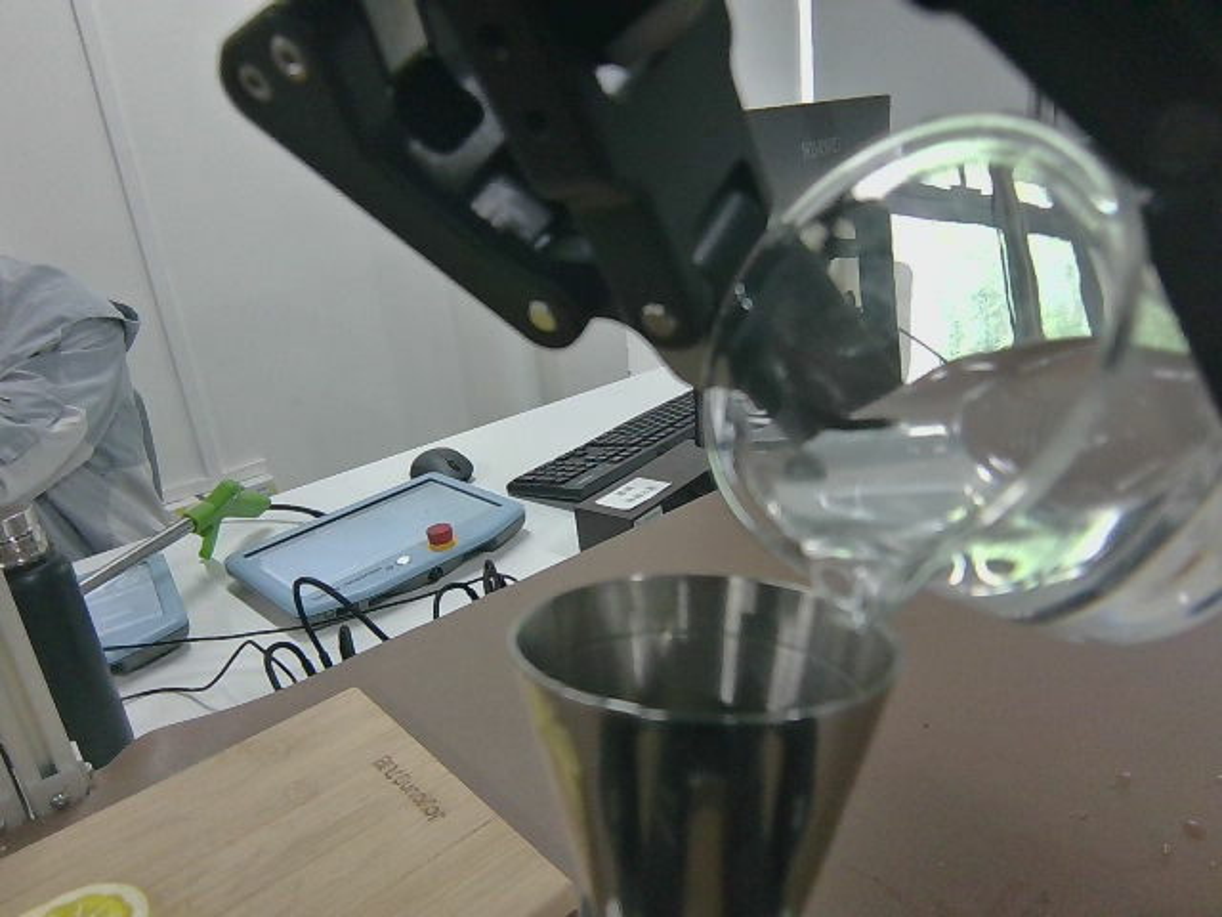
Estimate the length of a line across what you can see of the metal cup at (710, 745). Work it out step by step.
True span ≈ 3.6 cm
Edge pixels: (545, 745), (869, 745)
Span in pixels = 869 − 545 = 324 px
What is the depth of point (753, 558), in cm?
73.2
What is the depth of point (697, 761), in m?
0.090
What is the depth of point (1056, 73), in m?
0.079
